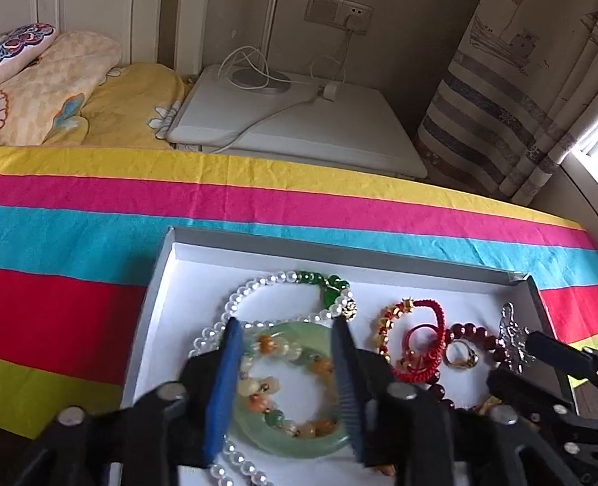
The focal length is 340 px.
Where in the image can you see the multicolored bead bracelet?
[283,397]

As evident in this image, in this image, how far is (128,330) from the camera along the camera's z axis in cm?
18.1

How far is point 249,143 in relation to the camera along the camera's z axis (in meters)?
0.60

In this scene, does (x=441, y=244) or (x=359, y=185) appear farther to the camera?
(x=359, y=185)

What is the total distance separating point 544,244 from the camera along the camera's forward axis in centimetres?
34.3

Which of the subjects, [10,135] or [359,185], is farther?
[10,135]

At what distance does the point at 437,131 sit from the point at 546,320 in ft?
1.93

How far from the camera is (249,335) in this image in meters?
0.18

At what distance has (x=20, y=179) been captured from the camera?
23.5cm

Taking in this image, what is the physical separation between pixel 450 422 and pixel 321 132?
0.66 m

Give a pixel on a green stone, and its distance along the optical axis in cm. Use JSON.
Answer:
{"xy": [462, 357], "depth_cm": 21.4}

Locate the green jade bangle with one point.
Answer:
(289, 444)

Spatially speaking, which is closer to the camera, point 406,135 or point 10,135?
point 10,135

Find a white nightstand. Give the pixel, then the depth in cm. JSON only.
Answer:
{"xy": [300, 123], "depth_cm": 67.4}

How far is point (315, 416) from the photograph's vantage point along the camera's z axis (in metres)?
0.17

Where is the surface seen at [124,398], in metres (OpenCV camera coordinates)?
(-0.078, 0.070, 0.127)

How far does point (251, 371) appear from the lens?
0.588ft

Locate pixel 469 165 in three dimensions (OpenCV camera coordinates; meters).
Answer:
(0.393, -0.178, 0.700)

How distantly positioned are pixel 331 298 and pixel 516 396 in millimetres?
133

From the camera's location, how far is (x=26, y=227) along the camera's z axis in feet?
0.68

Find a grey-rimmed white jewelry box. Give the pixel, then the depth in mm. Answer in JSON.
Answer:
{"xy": [333, 253], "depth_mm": 224}

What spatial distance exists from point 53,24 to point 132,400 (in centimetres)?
104.0
